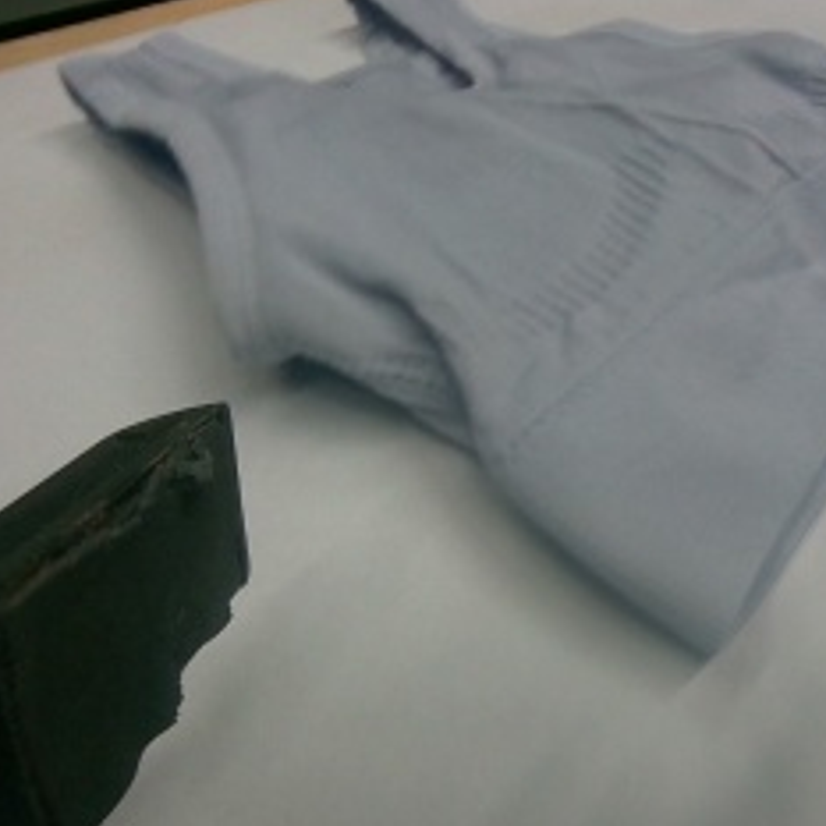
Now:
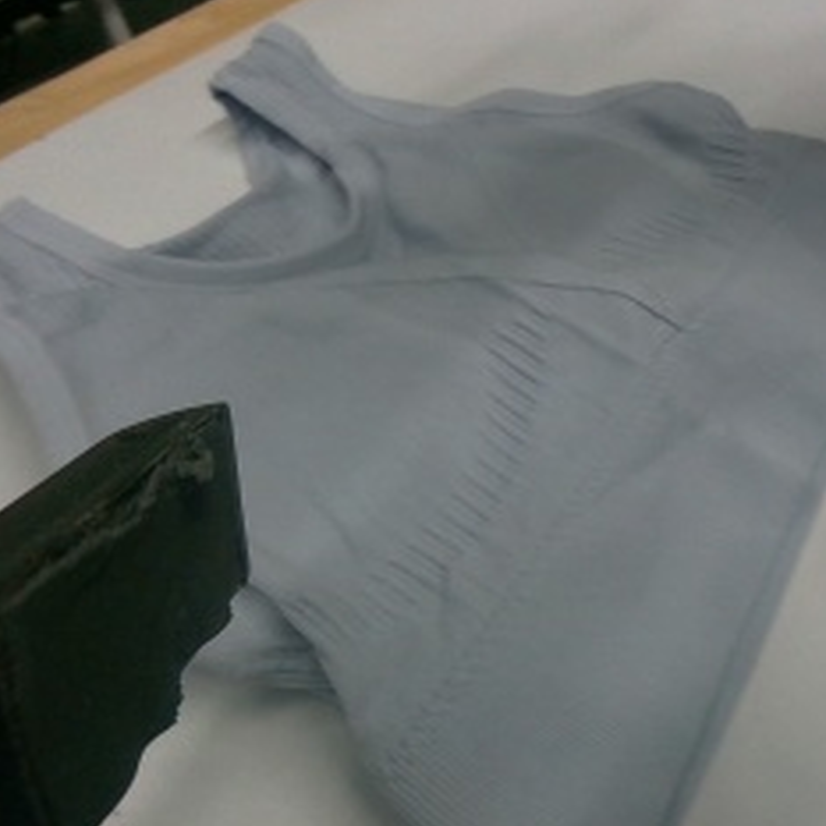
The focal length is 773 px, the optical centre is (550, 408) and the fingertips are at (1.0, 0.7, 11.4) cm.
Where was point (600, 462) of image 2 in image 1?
[716, 264]
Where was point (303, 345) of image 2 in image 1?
[439, 140]
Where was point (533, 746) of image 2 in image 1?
[645, 472]
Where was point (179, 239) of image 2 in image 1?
[313, 81]
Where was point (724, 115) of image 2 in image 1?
out of view
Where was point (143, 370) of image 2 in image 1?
[290, 135]
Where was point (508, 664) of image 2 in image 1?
[626, 398]
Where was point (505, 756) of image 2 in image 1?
[618, 472]
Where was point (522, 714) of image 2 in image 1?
[637, 442]
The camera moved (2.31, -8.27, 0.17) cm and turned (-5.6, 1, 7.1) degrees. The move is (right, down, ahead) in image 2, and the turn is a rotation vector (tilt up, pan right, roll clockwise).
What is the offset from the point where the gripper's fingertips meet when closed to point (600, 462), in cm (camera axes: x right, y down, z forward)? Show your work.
Same point in image 1: (716, 264)
Lens distortion: small
With the camera's turn undone = (716, 264) rotated by (5.6, -1, -7.1) degrees = (682, 166)
Disparity in y = 166 − 462 = -296 px
Pixels from centre = 166 − 408 = -242 px
Depth = (focal length × move down − pixels from centre × move ahead) / disparity = (773 × (-8.27) − (-242) × 0.17) / (-296) = (-6392.71 − (-41.14)) / (-296) = -6351.57 / (-296) = 21.5 cm
Right of the camera = (x − centre x) × depth / focal length = (600 − 550) × 21.5 / 773 = 1.4 cm
Down from the camera = (y − centre y) × depth / focal length = (462 − 408) × 21.5 / 773 = 1.5 cm
Offset = (right, down, depth) − fingertips = (1.4, 1.5, 21.5) − (1.0, 0.7, 11.4) = (0.4, 0.8, 10.1) cm
Between the fingers? no
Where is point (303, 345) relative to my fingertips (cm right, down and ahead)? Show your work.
Same point in image 1: (439, 140)
Lens distortion: small
With the camera's turn undone = (439, 140) rotated by (5.6, -1, -7.1) degrees = (382, 69)
Disparity in y = 69 − 345 = -276 px
Pixels from centre = 69 − 408 = -339 px
Depth = (focal length × move down − pixels from centre × move ahead) / disparity = (773 × (-8.27) − (-339) × 0.17) / (-276) = (-6392.71 − (-57.63)) / (-276) = -6335.08 / (-276) = 23.0 cm
Right of the camera = (x − centre x) × depth / focal length = (303 − 550) × 23.0 / 773 = -7.3 cm
Down from the camera = (y − centre y) × depth / focal length = (345 − 408) × 23.0 / 773 = -1.9 cm
Offset = (right, down, depth) − fingertips = (-7.3, -1.9, 23.0) − (1.0, 0.7, 11.4) = (-8.3, -2.6, 11.6) cm
Between the fingers? no
